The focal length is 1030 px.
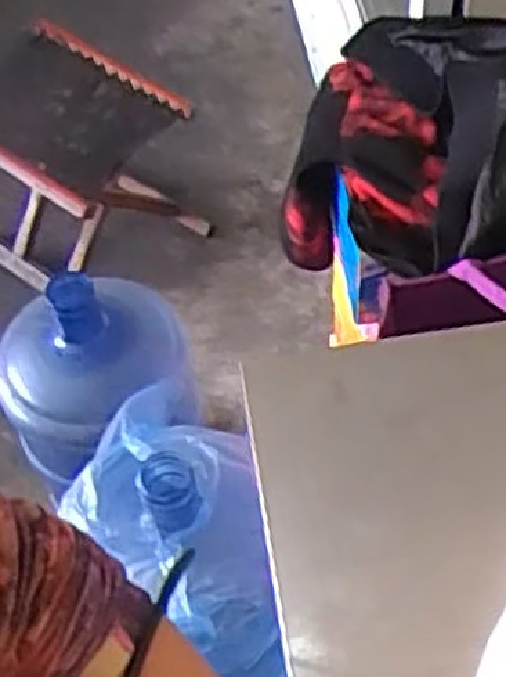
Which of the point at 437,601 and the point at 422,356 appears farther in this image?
the point at 422,356

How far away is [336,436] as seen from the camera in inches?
24.76

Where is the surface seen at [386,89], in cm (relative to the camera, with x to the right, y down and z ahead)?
(13.4, -24.7, 107.0)

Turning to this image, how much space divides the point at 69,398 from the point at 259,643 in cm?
37.0

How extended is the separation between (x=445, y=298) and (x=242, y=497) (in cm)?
28.7

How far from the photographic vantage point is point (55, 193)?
4.684 feet

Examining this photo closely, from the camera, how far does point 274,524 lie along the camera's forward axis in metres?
0.62

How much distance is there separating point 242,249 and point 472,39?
0.72m

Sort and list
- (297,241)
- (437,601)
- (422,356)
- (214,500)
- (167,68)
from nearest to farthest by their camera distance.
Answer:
(437,601) < (422,356) < (214,500) < (297,241) < (167,68)

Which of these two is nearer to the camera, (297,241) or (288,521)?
(288,521)

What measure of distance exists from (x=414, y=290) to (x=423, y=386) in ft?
0.98

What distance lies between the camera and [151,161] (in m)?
1.83

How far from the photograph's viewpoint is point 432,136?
39.75 inches

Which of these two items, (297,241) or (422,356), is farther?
(297,241)

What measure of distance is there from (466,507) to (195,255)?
3.936 ft

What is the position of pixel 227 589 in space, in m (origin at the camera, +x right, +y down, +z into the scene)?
(-0.025, 0.243, 0.985)

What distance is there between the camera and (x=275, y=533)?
61.7 cm

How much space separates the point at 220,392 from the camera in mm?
1596

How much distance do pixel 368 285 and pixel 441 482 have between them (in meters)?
0.44

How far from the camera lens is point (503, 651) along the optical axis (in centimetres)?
50.6

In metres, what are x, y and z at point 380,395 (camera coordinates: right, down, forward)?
(0.078, 0.035, 0.633)

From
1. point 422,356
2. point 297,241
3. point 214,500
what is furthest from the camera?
point 297,241

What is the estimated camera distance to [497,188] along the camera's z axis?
35.76 inches
